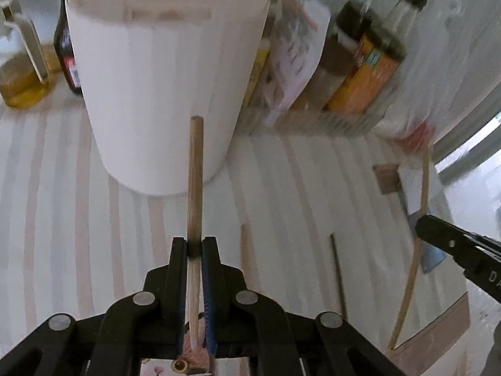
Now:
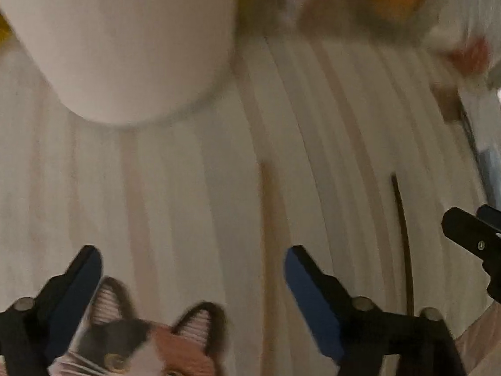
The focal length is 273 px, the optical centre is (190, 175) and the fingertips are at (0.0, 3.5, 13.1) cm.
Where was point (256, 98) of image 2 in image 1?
[240, 179]
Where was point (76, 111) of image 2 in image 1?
[116, 177]
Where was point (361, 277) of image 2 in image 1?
[307, 305]
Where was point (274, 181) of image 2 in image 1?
[249, 237]
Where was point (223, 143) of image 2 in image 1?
[217, 210]
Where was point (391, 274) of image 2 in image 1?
[328, 304]
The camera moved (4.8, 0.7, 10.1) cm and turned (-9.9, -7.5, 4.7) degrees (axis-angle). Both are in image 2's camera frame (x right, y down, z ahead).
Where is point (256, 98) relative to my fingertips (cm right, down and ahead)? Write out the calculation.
Match in image 1: (240, 179)
Lens distortion: too large to triangulate
Depth ≈ 21.3 cm
Right of the camera ≈ 5.5 cm
Down from the camera ≈ -6.3 cm
From the fingertips = (right, down, depth) - fingertips = (5.5, -6.3, 21.3) - (0.0, 3.5, 13.1) = (5.5, -9.8, 8.2) cm
Between the fingers? no
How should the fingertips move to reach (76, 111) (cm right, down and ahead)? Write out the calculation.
Match in image 1: (116, 177)
Lens distortion: too large to triangulate
Depth ≈ 20.2 cm
Right of the camera ≈ -9.2 cm
Down from the camera ≈ -5.1 cm
From the fingertips = (right, down, depth) - fingertips = (-9.2, -5.1, 20.2) - (0.0, 3.5, 13.1) = (-9.2, -8.6, 7.1) cm
Between the fingers? no
